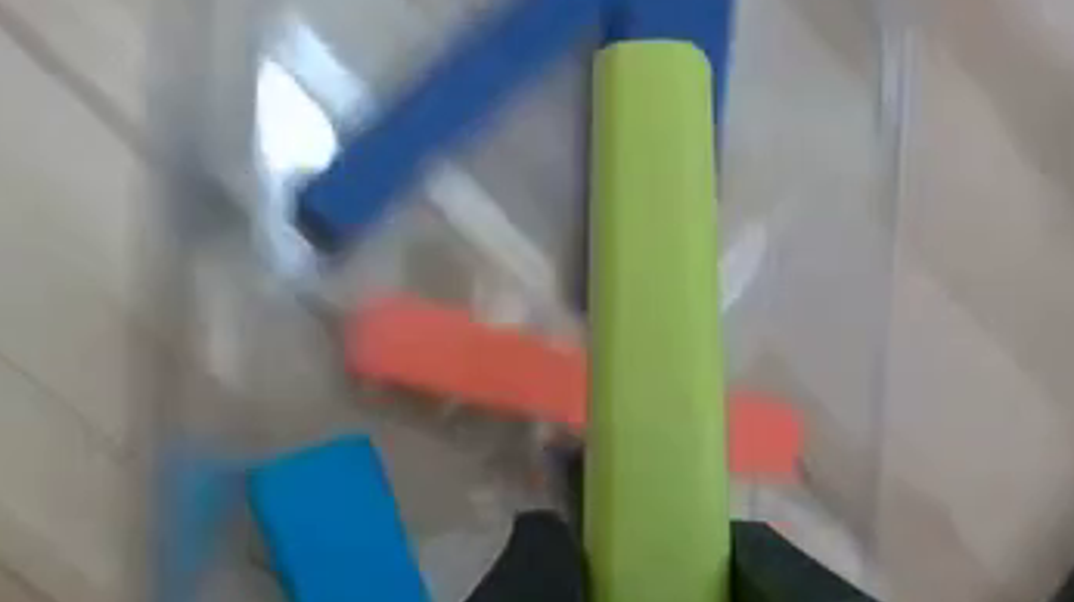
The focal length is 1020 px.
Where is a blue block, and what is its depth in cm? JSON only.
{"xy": [318, 491], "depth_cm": 19.0}
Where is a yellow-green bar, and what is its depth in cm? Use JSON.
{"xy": [656, 457], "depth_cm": 10.1}
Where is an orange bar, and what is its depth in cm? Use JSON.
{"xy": [423, 349], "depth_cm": 18.3}
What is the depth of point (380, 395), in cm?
20.8
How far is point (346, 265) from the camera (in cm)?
20.9
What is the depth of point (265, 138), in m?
0.205
